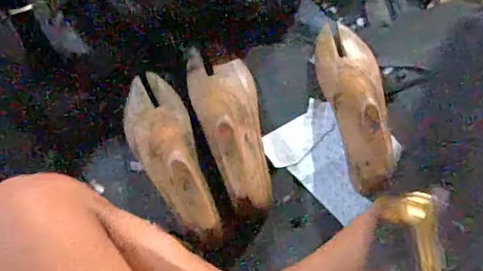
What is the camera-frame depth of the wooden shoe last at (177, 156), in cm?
58.2
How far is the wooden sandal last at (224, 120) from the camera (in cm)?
59.7
